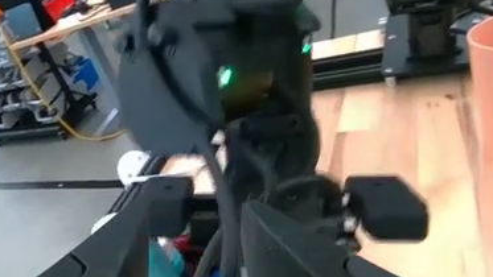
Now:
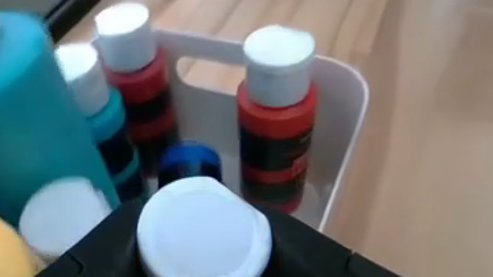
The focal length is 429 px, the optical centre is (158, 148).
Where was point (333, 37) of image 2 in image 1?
hidden
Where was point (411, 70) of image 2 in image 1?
hidden
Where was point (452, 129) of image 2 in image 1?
hidden
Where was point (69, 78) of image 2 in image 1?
hidden
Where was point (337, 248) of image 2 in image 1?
on the gripper
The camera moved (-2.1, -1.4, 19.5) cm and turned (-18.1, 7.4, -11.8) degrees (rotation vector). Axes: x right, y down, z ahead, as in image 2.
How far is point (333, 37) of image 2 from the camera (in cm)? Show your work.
Same point in image 1: hidden, so can't triangulate
Depth ≈ 31.9 cm
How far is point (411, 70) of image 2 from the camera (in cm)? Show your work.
Same point in image 1: hidden, so can't triangulate
Depth ≈ 28.3 cm
